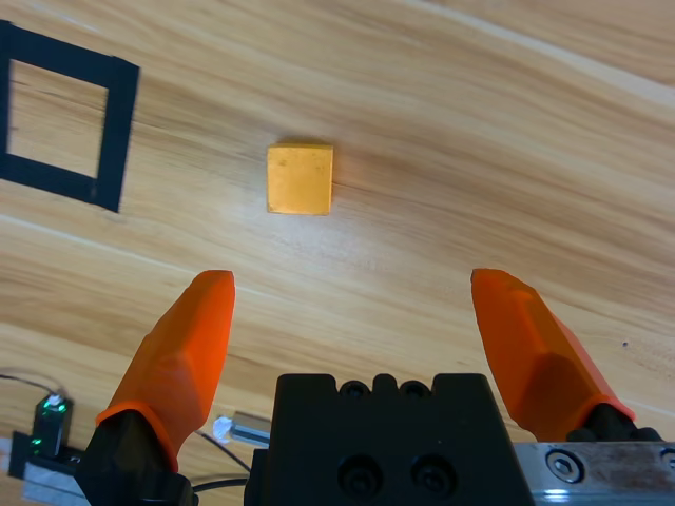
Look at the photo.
Range to pixel 594,454?
=> 76 mm
Not the pixel distance, the real one: how far is pixel 340,300 from pixel 661,143?
=> 244 mm
How far back from the lens is pixel 559,150?
=> 275 mm
How far does the camera sit from pixel 201,188?
=> 291 mm
How far is it from pixel 201,188 over to pixel 159,131?
=> 46 mm
At what distance from the camera does pixel 340,300 appear?
=> 316 mm
How far would I have to move to get from pixel 399,174 to pixel 559,150 in a straight line?
=> 108 mm
Estimate the camera's range to pixel 661,143.
=> 272 mm
